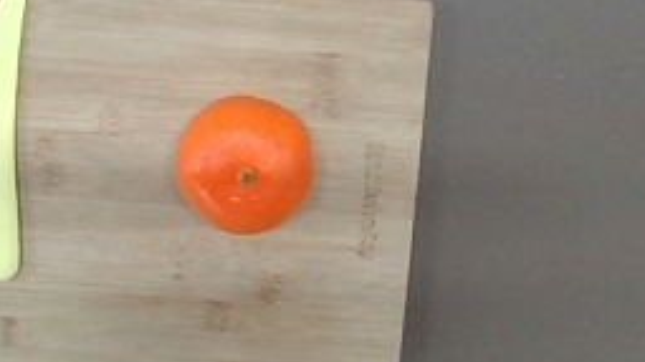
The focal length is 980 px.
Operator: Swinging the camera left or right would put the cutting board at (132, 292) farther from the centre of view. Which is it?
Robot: Right
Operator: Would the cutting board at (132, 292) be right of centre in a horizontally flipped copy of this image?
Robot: Yes
